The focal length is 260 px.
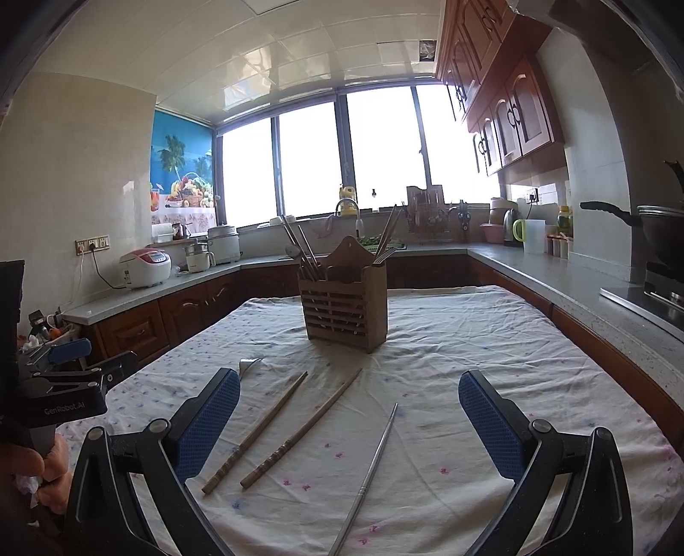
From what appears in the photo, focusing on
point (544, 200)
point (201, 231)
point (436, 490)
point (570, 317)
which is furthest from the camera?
point (201, 231)

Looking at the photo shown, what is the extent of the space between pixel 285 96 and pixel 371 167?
3.715 feet

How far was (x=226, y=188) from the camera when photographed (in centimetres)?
234.1

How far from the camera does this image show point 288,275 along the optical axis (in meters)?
1.60

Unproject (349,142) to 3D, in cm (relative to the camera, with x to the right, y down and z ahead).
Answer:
(1.8, -130.0, 200.3)

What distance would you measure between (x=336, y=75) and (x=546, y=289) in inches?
89.14

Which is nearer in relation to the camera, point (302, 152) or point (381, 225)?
point (381, 225)

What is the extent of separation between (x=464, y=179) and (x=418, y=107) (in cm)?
75.5

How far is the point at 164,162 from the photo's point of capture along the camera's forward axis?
5.135 feet

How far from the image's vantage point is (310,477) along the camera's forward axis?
187mm

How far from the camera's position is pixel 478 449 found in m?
0.19

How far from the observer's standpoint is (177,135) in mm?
1647

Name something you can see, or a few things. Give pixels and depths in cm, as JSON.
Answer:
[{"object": "wooden holder", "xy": [344, 306], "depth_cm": 42.8}, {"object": "thin metal chopstick", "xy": [378, 453], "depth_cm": 20.9}]

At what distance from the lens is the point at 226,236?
6.174ft

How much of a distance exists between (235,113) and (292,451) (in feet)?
9.56

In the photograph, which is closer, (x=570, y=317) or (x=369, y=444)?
(x=369, y=444)

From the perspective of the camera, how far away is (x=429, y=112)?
1793 millimetres

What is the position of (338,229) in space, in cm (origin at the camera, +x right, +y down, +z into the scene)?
(-6.9, -48.8, 199.1)
